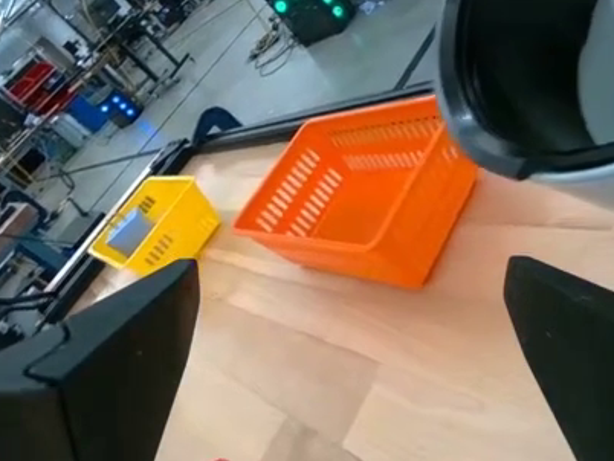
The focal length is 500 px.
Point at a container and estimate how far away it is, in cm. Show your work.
Pixel: (188, 220)
Opposite edges: (126, 269), (197, 187)
Size in pixels = sqrt((197 - 126)^2 + (269 - 187)^2) = 108 px
Actual size ≈ 10.1 cm
Depth = focal length * actual size / size in pixels = 500 * 10.1 / 108 = 46.8 cm
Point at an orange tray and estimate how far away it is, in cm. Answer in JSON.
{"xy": [359, 199], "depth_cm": 37.3}
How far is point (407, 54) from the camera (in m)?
2.58
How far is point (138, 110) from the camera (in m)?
4.61
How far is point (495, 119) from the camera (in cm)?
10.1
